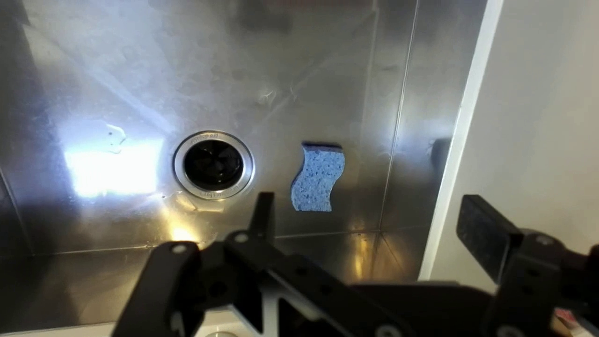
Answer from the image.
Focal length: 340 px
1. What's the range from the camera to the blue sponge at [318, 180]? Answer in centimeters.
About 53.7 cm.
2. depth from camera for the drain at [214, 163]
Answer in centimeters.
About 52.0 cm.
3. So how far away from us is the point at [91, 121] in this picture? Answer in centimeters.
About 46.0 cm.
